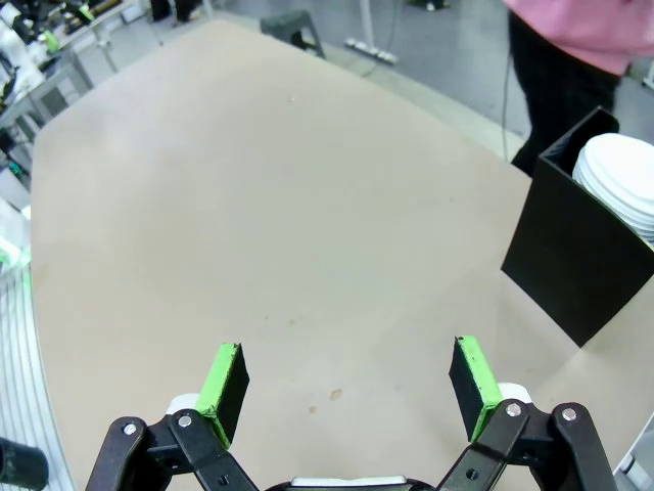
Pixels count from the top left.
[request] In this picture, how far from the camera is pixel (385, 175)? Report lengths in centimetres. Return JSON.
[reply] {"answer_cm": 41.6}
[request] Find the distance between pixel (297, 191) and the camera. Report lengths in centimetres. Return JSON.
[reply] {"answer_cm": 42.5}
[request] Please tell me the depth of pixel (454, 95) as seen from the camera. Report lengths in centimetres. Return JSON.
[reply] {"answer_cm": 191.3}
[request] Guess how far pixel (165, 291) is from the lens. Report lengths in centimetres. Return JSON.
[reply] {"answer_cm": 37.9}
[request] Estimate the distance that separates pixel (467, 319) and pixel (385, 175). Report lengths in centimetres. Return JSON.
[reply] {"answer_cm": 19.2}
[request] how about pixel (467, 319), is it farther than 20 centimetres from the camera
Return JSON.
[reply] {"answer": true}
